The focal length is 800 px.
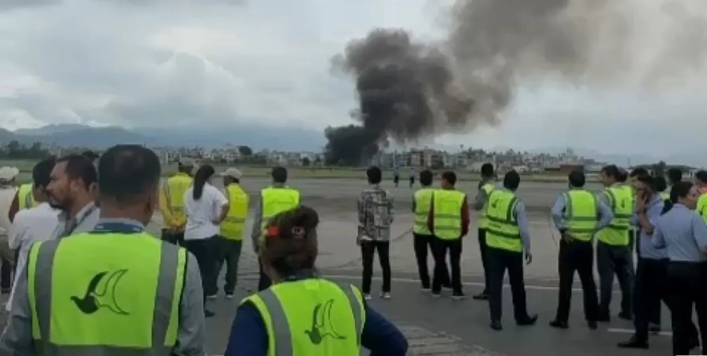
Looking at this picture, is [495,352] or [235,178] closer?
[495,352]

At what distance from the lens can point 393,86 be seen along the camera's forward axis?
66.6 meters

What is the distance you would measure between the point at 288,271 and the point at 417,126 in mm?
66343

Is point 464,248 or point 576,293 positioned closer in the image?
point 576,293

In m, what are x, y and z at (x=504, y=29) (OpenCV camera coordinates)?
(9.14, -9.00, 48.47)

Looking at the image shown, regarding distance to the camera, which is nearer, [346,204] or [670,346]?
[670,346]

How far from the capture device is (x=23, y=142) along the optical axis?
235 feet

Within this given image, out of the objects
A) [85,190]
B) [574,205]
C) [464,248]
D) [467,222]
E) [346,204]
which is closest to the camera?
[85,190]

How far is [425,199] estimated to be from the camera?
11.5m

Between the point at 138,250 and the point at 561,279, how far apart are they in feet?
25.0

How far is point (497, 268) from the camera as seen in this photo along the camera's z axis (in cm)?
960

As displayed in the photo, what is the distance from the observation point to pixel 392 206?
36.3ft

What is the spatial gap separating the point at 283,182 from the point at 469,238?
36.2ft

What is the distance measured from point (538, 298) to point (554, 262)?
179 inches

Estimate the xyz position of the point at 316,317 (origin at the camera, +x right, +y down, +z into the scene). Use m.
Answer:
(-0.12, 0.47, 2.69)

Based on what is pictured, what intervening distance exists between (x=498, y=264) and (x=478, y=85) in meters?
50.3

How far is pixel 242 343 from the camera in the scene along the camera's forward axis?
100 inches

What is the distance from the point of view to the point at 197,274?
2691mm

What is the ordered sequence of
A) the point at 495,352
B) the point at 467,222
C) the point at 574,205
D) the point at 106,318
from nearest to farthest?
1. the point at 106,318
2. the point at 495,352
3. the point at 574,205
4. the point at 467,222

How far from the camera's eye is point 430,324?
30.8 feet

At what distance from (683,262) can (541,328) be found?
2.26m

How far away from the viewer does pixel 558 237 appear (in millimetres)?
20781

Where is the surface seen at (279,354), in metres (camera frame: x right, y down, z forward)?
(-0.24, 0.57, 2.59)
